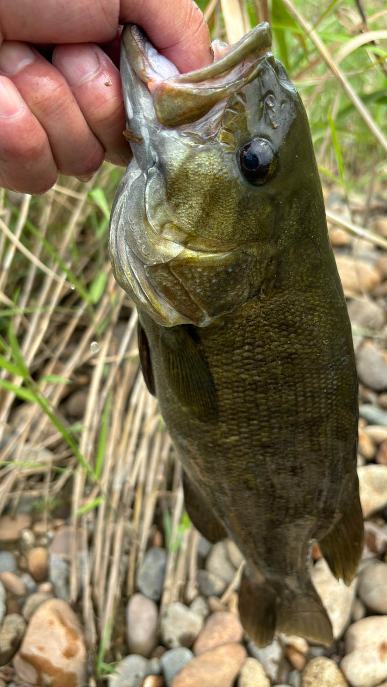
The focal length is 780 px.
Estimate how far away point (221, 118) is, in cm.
28.9
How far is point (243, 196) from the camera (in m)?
0.30
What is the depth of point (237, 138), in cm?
29.3
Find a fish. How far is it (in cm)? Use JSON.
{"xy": [244, 316], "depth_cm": 32.1}
